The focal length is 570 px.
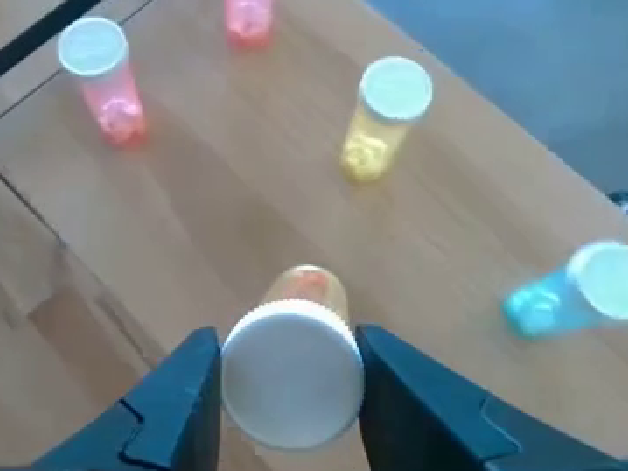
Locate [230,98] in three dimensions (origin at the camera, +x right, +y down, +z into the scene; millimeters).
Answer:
(-42, -68, 280)

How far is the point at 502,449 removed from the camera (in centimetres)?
6.5

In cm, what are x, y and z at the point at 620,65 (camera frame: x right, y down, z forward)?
(75.1, -42.0, 152.4)

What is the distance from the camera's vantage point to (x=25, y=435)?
349 millimetres

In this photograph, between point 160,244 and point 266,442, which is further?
point 160,244

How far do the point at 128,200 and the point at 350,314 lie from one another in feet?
0.373

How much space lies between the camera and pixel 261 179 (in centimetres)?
27.0

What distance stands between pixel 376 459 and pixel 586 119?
60.82 inches

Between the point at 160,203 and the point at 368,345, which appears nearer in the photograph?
the point at 368,345

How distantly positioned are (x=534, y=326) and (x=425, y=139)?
10.0 cm

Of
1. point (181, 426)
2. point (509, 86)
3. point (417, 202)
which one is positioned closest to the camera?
point (181, 426)

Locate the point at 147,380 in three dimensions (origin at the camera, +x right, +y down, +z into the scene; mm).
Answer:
(-23, 21, 77)

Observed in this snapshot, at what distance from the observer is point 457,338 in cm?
25.8

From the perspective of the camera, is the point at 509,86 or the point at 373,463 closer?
the point at 373,463

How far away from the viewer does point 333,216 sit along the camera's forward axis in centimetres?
26.9

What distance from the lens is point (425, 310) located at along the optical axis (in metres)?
0.261

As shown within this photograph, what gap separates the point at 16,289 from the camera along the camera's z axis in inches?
14.83

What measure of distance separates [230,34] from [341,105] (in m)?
0.068

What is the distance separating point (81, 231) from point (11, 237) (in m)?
0.181

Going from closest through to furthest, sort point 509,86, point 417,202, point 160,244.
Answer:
point 160,244 → point 417,202 → point 509,86

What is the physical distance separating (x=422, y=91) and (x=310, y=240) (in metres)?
0.083

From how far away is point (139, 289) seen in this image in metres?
0.243

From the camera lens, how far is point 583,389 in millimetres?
254
